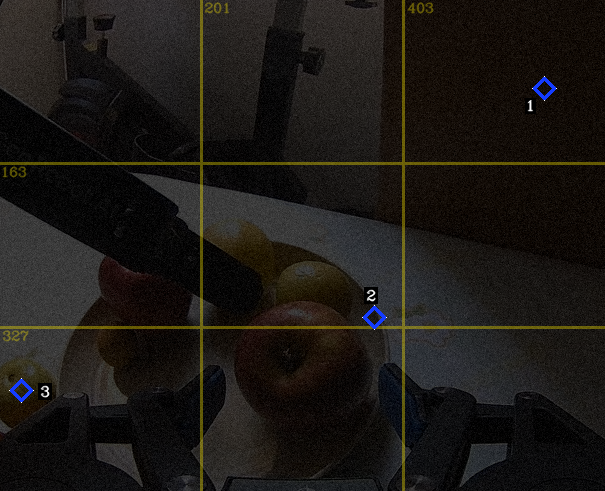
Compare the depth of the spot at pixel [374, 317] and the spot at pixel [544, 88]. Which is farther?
The spot at pixel [544, 88].

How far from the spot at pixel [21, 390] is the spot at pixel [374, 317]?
About 20.9 centimeters.

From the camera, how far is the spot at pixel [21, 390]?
About 16.5 centimeters.

